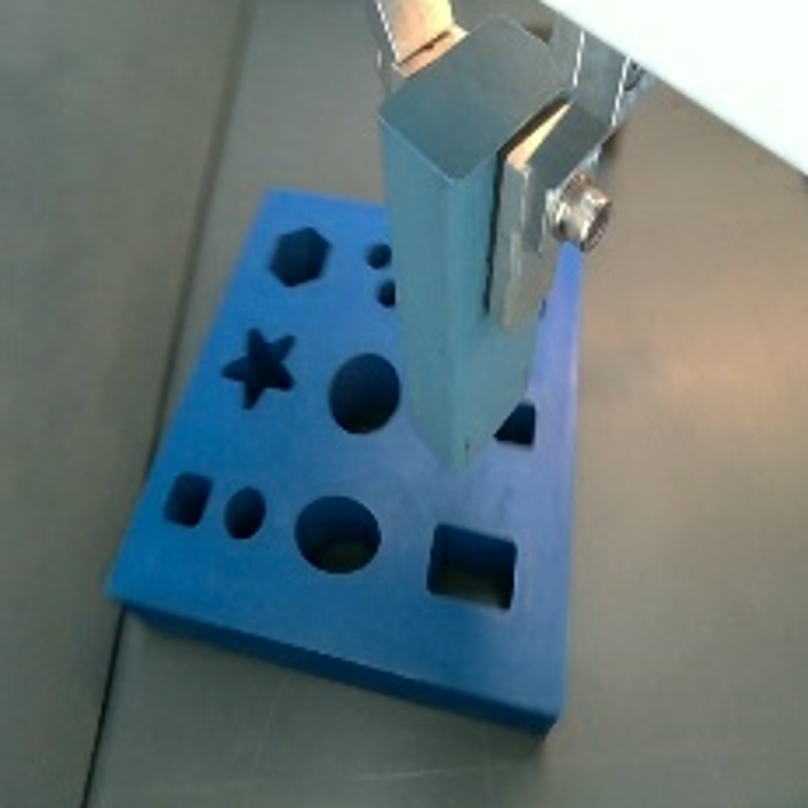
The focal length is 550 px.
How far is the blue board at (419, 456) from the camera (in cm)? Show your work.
Real size: about 22.4 cm
Opposite edges: (187, 396), (573, 496)
Size in pixels = sqrt((573 - 187)^2 + (496 - 396)^2) = 399 px
Distance from the camera = focal length * real size / size in pixels = 550 * 22.4 / 399 = 30.9 cm
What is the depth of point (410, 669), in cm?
25.5
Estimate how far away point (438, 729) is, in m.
0.289
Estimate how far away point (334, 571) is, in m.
0.323
